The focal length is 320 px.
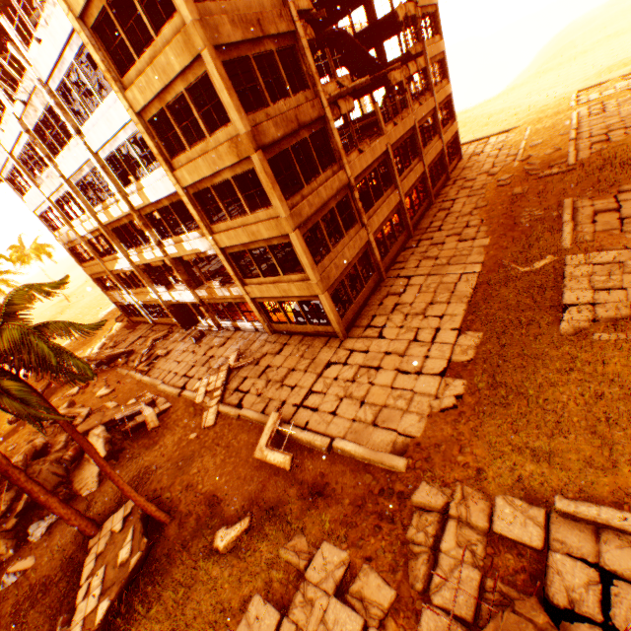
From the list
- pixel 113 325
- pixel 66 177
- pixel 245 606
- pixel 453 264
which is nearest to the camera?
pixel 245 606

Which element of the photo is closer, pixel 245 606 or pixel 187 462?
pixel 245 606

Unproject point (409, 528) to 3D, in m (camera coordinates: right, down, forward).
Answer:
(2.26, 5.12, 7.57)

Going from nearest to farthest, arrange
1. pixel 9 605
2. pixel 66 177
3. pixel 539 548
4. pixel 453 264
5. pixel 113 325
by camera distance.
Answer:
pixel 539 548 → pixel 9 605 → pixel 453 264 → pixel 66 177 → pixel 113 325

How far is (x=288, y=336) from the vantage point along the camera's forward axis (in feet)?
57.1

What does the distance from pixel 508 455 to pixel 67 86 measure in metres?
24.2

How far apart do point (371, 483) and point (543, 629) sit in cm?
472

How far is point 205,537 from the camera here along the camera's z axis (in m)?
9.51

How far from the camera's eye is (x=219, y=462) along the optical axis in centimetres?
1211

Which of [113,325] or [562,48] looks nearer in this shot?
[113,325]

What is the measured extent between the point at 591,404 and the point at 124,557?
13.7 m

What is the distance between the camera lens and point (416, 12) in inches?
834

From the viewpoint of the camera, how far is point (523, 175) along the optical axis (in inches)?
826

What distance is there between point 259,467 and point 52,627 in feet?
24.4

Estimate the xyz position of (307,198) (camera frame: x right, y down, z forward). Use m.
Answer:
(-0.34, -4.78, 12.91)

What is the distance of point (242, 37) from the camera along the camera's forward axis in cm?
1026

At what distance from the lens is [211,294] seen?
1886 cm

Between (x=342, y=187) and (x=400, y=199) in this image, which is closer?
(x=342, y=187)

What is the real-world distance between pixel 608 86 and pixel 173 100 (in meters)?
38.0

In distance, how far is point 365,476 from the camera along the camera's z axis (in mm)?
9500

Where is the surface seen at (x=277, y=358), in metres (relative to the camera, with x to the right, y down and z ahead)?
(-1.92, 2.17, 15.99)

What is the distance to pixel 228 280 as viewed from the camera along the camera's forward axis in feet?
61.8

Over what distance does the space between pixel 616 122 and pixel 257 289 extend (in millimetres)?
27070
